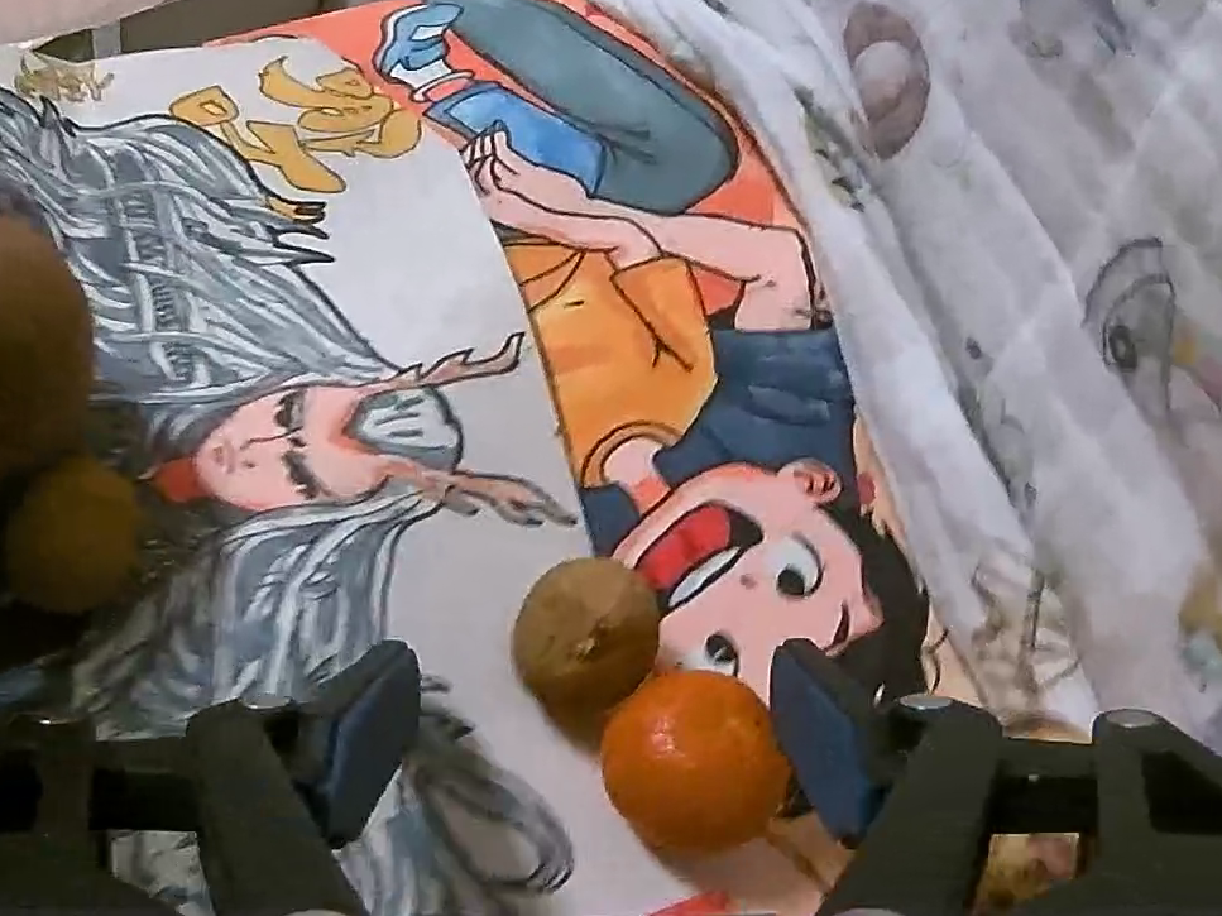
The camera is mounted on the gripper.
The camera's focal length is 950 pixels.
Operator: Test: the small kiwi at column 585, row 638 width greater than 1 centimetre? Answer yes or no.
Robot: yes
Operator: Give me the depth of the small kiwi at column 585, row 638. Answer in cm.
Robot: Its depth is about 16.7 centimetres.
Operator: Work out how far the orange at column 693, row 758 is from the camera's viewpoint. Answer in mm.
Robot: Depth: 158 millimetres.
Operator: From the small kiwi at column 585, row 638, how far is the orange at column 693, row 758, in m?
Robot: Around 0.029 metres, point to point.
